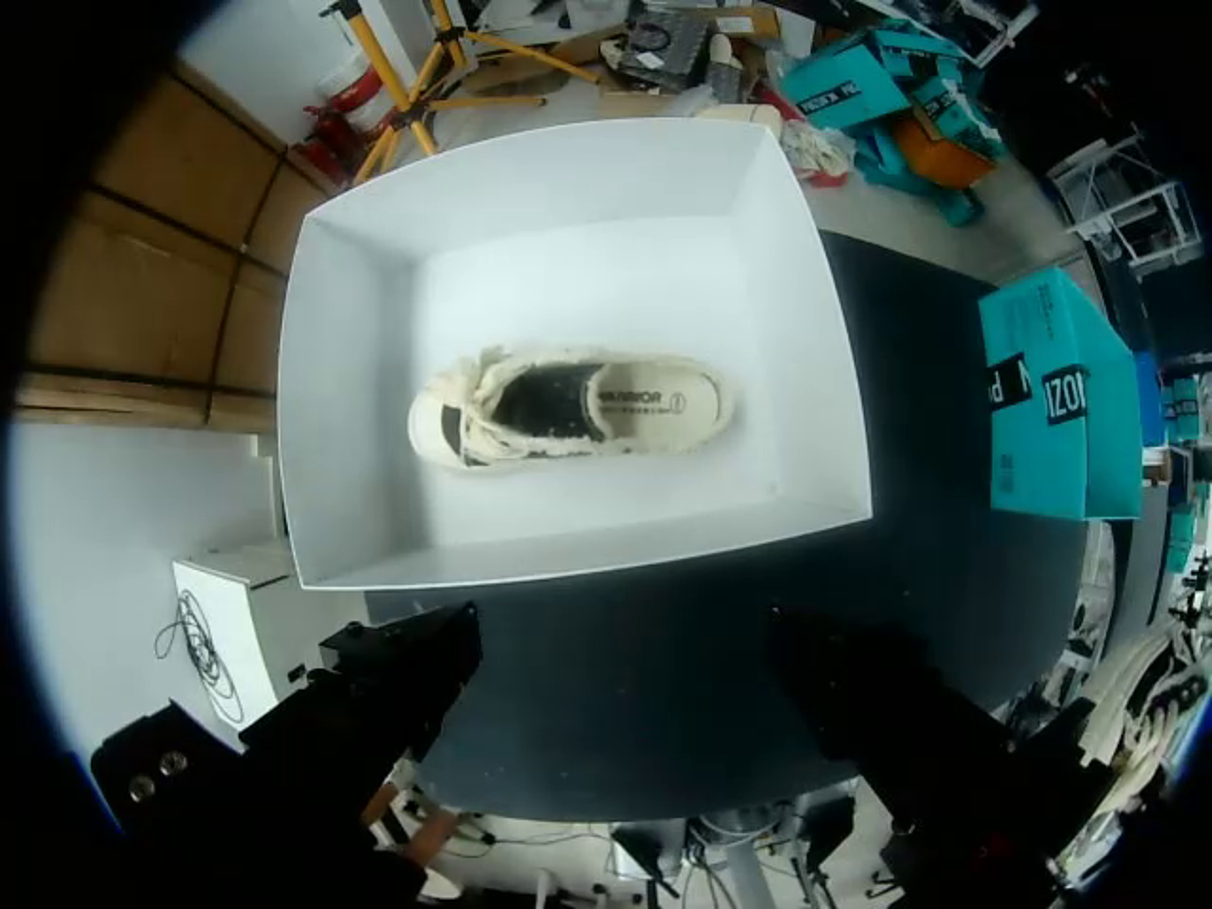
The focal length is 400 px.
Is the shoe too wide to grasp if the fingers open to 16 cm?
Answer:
No.
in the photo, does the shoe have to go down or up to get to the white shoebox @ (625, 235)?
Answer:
Up.
